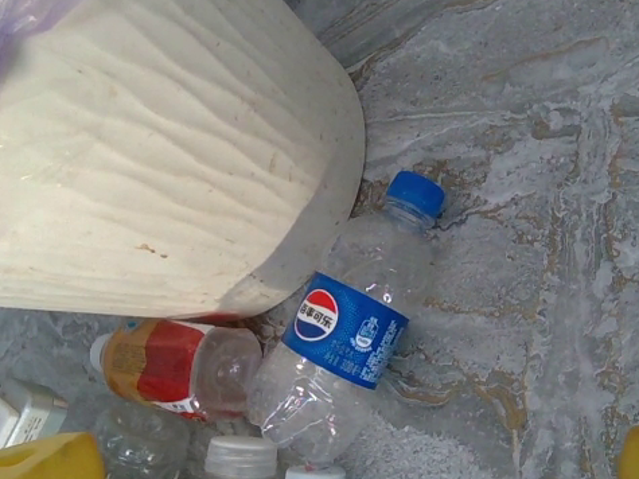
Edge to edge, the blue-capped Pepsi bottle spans 0.05 m.
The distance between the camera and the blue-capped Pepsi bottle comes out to 0.26 m.
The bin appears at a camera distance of 0.20 m.
